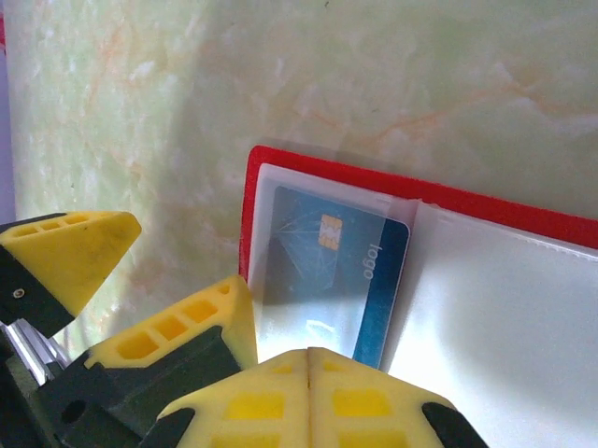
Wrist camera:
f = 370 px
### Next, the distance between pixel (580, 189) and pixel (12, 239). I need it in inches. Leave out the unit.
8.8

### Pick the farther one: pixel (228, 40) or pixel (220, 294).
pixel (228, 40)

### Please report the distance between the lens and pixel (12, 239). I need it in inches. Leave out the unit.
6.8

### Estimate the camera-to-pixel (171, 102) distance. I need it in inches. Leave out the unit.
7.7

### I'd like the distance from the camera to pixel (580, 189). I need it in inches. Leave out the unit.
3.4

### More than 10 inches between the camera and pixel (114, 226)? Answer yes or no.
no

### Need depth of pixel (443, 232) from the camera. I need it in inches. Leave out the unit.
4.1

